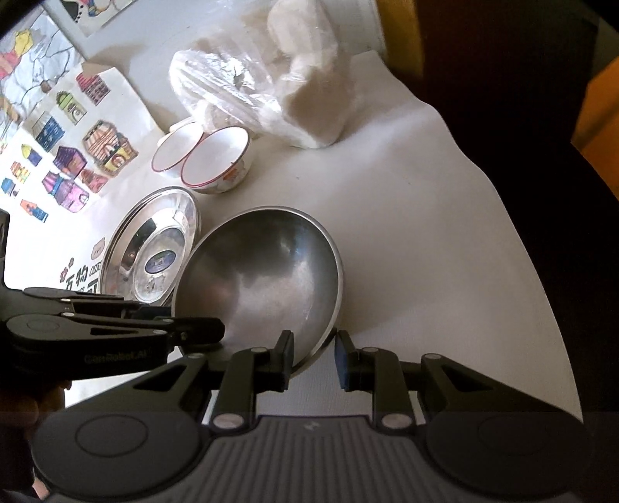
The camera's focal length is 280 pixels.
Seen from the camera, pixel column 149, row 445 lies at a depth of 4.2 cm.
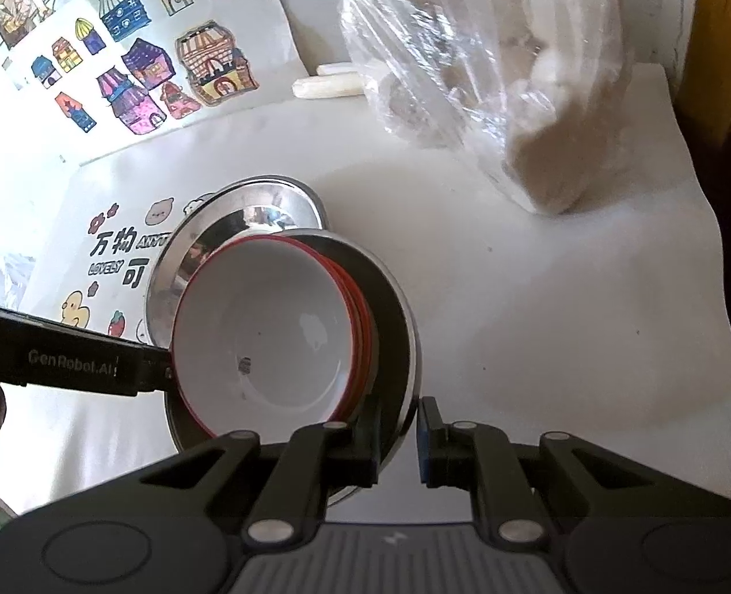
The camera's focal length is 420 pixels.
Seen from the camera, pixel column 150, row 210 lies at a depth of 41.5 cm.
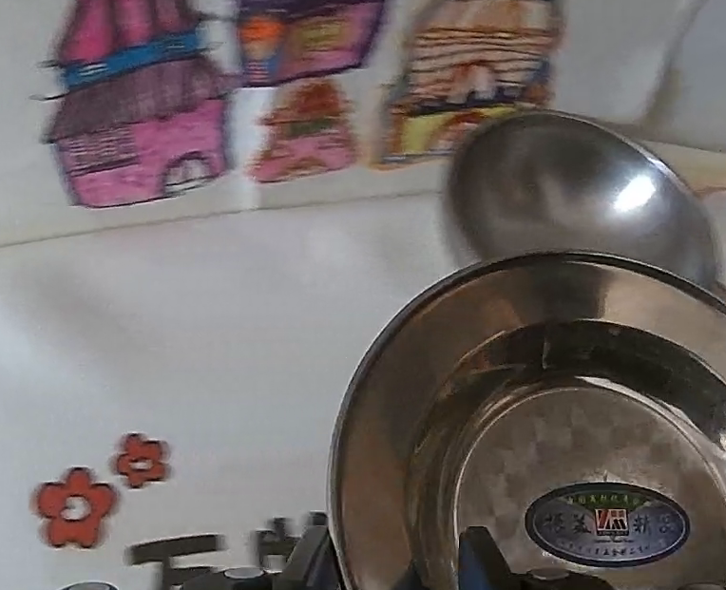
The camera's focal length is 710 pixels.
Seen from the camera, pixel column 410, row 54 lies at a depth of 28.2 cm.
